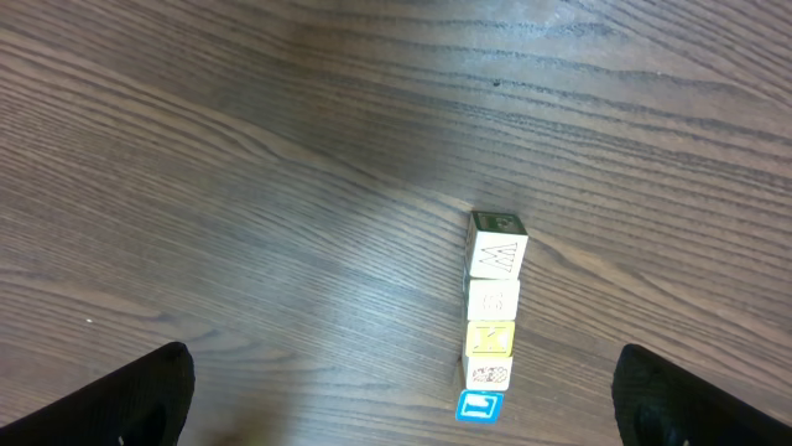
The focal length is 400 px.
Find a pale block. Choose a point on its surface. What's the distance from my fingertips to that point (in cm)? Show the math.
Where the fingertips would meet: at (393, 366), depth ≈ 9.5 cm
Pale block: at (496, 229), depth ≈ 23.3 cm
Ahead = object depth − fingertip depth = 23.3 − 9.5 = 13.8 cm
Right of the fingertips ≈ 5.8 cm
Down from the fingertips ≈ -3.0 cm
Straight-line distance = √(ahead² + right² + down²) = √(13.8² + 5.8² + (-3.0)²) = 15.3 cm
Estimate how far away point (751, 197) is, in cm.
24.7
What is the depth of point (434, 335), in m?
0.299
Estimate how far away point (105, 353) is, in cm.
31.6
